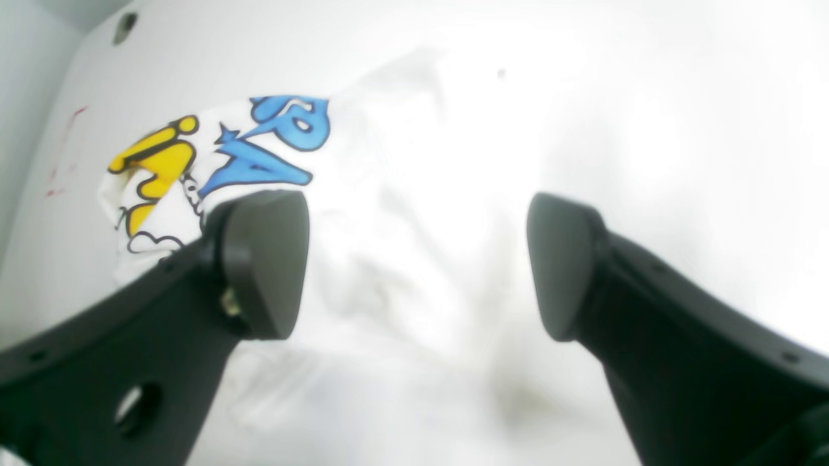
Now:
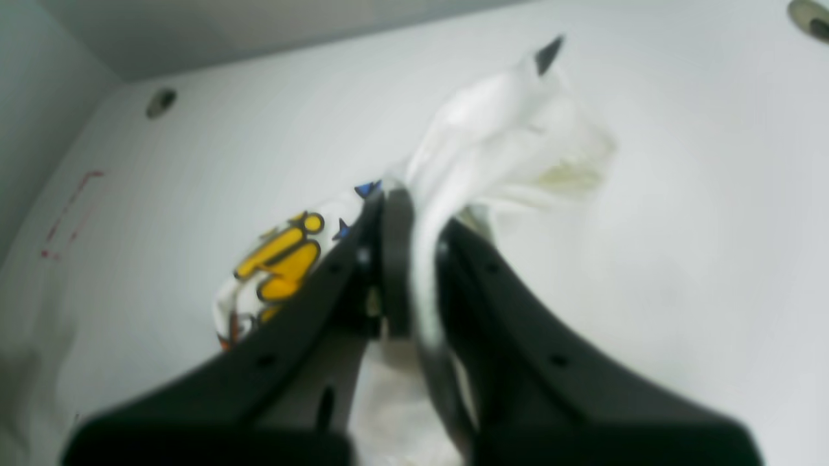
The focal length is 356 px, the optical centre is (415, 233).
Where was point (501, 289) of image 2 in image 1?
on the gripper
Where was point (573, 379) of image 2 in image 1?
on the gripper
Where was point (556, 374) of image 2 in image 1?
on the gripper
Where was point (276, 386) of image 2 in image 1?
on the gripper
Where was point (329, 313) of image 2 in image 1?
on the gripper
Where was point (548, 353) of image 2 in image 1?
on the gripper
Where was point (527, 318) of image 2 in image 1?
on the gripper
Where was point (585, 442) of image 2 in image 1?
on the gripper
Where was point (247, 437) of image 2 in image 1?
on the gripper
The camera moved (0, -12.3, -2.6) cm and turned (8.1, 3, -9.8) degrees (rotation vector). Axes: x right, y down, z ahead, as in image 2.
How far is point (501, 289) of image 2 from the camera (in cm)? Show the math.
Same point in image 1: it moves with the camera, so can't triangulate
Depth by eye ≈ 7.7 cm
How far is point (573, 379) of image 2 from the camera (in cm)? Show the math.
Same point in image 1: it moves with the camera, so can't triangulate
Depth by eye ≈ 5.4 cm
